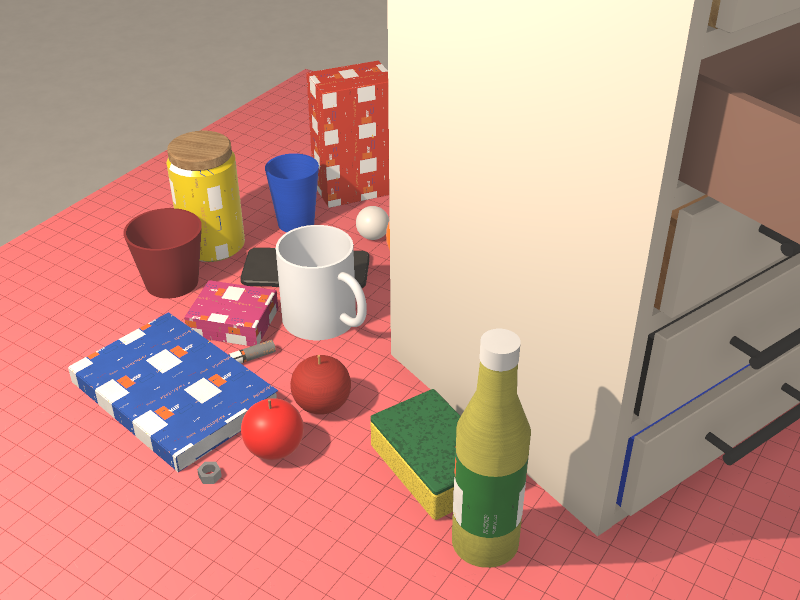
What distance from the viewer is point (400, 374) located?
107.1cm

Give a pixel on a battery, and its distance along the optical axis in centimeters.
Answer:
(254, 352), 108.2 centimeters

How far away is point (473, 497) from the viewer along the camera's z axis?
82.2 centimetres

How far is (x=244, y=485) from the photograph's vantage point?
94.6cm

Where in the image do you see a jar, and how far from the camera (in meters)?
[208,190], 1.170 meters

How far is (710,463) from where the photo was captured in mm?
967

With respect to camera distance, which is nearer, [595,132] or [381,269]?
[595,132]

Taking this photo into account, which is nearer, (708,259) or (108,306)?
(708,259)

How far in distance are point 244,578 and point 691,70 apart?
549mm

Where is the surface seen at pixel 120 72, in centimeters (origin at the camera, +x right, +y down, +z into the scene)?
(-100.4, -81.7, 360.0)

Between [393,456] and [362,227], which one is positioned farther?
[362,227]

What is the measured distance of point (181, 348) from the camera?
1.07 m

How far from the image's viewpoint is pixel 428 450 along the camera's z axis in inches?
36.47

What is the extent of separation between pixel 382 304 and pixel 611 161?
0.50 m

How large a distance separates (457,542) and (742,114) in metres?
0.44

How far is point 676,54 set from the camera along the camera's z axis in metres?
0.62

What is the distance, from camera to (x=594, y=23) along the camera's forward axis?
0.67m

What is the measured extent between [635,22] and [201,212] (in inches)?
26.41

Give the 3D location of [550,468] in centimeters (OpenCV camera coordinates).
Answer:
(13.8, 15.5, 91.9)
